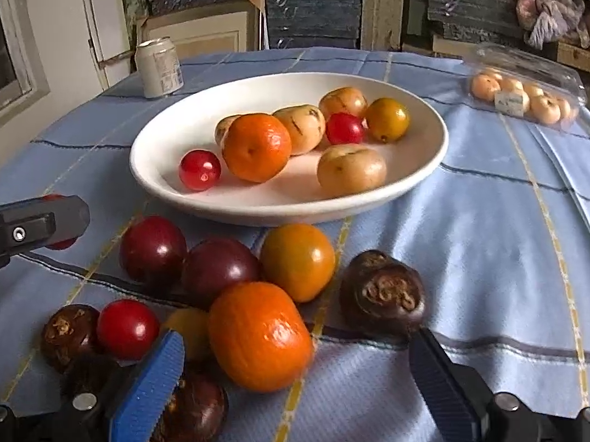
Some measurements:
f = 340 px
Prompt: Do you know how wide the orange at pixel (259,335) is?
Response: Around 3.6 centimeters, I'd say.

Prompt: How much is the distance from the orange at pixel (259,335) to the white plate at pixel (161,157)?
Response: It comes to 20.6 centimeters.

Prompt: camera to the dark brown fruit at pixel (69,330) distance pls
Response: Close to 14.3 centimeters.

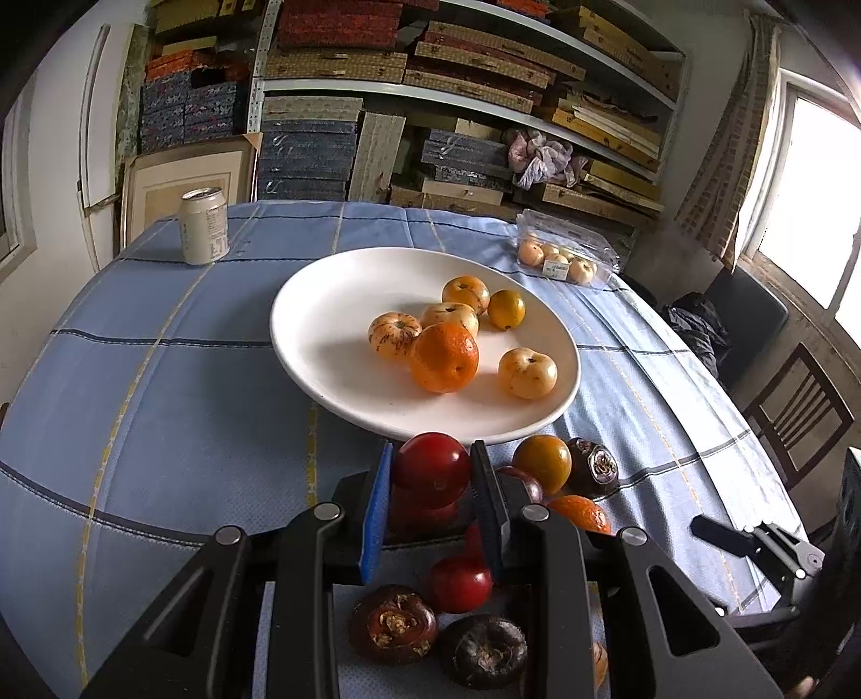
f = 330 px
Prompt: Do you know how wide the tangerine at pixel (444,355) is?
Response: Around 4.6 centimeters, I'd say.

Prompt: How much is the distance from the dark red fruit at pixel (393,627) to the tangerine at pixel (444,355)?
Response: It comes to 15.8 centimeters.

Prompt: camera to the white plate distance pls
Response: Close to 27.6 centimeters.

